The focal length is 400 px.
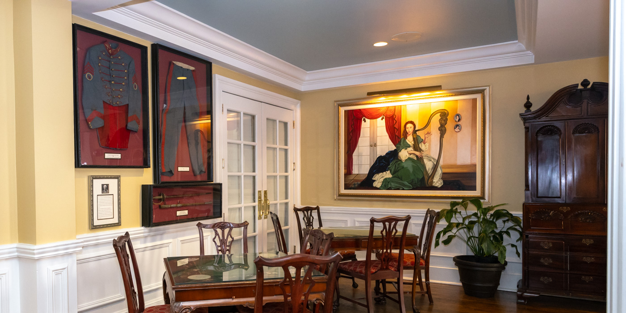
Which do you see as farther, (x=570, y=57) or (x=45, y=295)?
(x=570, y=57)

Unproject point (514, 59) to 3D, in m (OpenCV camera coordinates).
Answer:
(2.38, -1.15, 4.77)

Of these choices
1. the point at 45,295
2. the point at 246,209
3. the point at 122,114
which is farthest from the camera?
the point at 246,209

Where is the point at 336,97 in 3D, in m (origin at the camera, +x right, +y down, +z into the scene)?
(0.34, -0.87, 6.00)

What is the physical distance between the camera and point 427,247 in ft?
13.8

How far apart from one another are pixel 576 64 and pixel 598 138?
938 millimetres

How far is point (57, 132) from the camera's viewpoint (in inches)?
109

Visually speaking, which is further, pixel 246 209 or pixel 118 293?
pixel 246 209

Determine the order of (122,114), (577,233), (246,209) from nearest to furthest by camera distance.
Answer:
(122,114), (577,233), (246,209)

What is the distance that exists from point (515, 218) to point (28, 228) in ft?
15.1

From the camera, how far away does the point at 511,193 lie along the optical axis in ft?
15.9

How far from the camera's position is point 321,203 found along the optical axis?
20.0 feet

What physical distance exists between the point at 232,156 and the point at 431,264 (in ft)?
9.49

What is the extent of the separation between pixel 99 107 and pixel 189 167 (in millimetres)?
1117

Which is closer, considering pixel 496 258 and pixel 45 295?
pixel 45 295

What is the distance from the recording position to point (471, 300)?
441cm

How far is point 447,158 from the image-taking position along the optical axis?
17.0ft

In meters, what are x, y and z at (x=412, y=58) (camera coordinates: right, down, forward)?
(1.29, -1.28, 5.26)

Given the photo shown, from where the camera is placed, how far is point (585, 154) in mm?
4238

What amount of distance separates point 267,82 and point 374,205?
2.26 meters

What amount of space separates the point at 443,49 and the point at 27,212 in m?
4.51

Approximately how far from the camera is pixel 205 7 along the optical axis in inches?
145

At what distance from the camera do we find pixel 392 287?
4.98 metres
